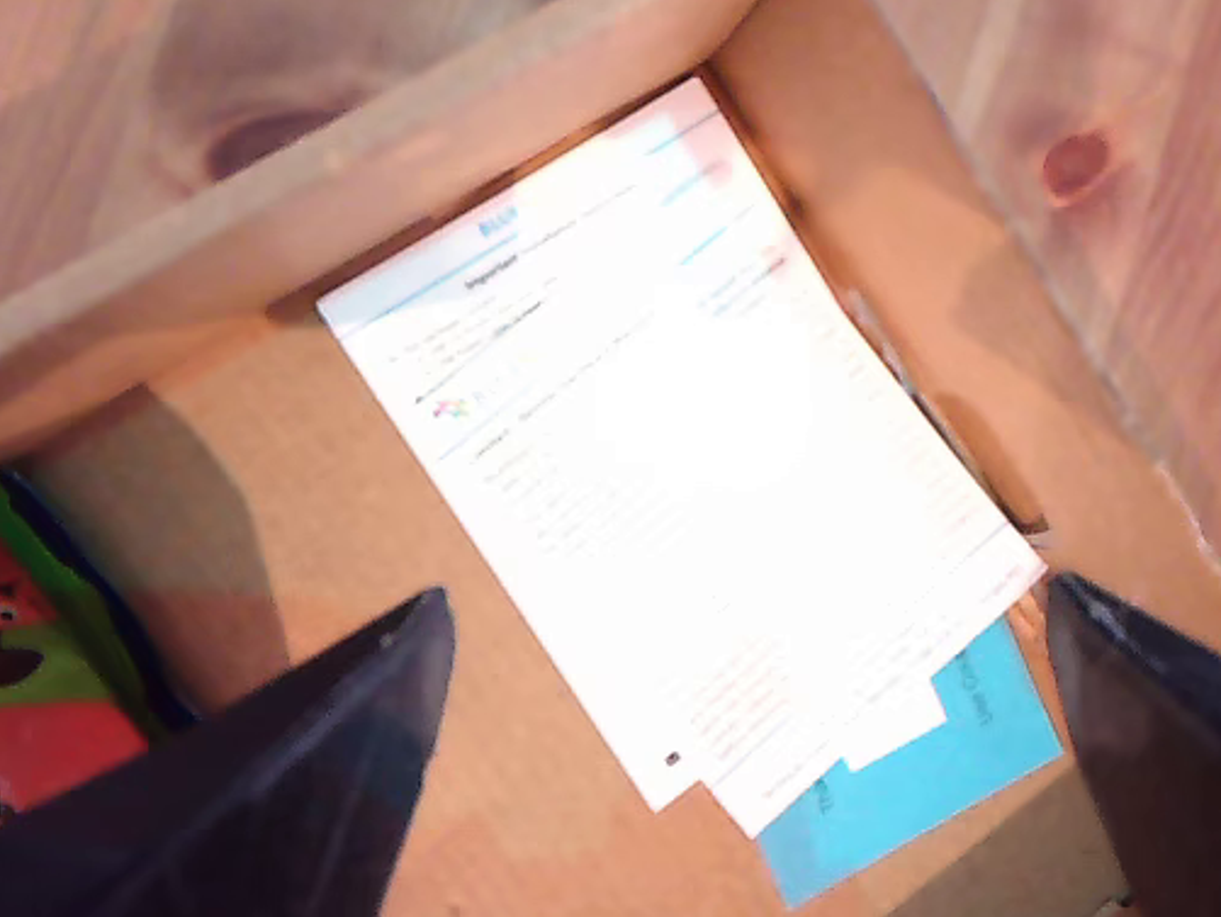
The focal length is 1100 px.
object length the white printed sheet (centimeters): 12.1
camera-to-white printed sheet distance (centimeters): 19.4
the white printed sheet real width (centimeters): 7.7
